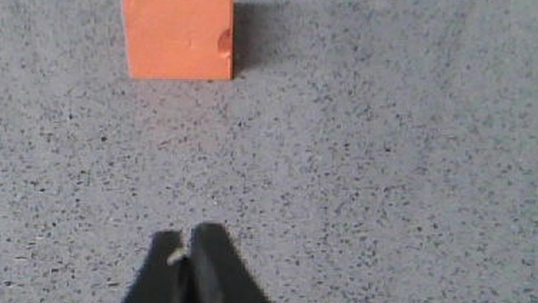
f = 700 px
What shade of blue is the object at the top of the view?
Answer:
The object at the top of the view is orange rather than blue.
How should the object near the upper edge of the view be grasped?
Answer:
It should be gripped evenly on two opposite sides and lifted straight up.
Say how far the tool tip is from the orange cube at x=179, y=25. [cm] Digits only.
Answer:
27.5
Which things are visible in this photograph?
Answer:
A block, a speckled grey surface and dark gripper tips.
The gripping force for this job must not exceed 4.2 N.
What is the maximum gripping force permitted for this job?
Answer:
4.2 N
